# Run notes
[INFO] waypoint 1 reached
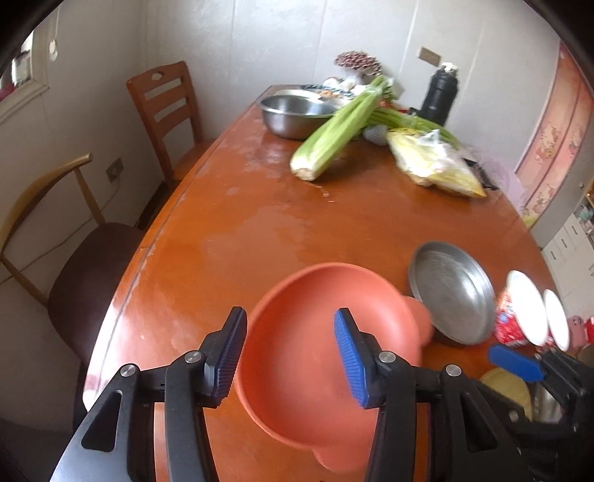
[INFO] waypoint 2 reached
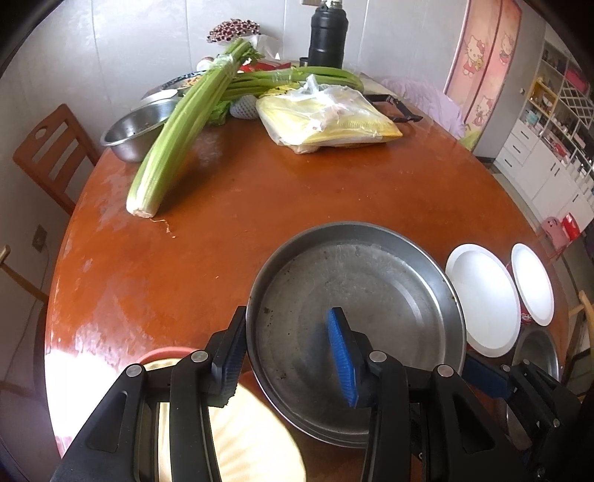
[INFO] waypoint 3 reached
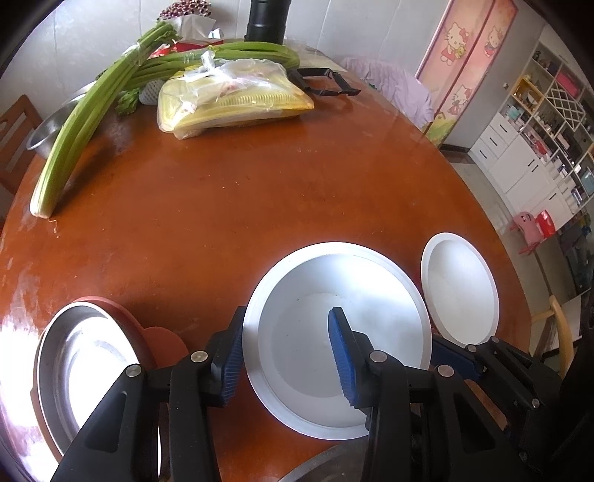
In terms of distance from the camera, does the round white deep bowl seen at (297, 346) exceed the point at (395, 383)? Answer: yes
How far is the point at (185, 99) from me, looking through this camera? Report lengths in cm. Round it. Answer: 20 centimeters
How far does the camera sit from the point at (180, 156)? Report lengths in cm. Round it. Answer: 24 centimeters
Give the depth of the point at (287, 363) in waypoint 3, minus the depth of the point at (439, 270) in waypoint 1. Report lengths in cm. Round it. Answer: -13 centimeters
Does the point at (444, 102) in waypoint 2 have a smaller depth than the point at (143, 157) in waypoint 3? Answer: no
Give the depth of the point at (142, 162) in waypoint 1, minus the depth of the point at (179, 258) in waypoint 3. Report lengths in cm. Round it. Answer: 76 centimeters
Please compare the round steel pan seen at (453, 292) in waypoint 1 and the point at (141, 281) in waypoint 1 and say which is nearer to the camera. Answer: the point at (141, 281) in waypoint 1
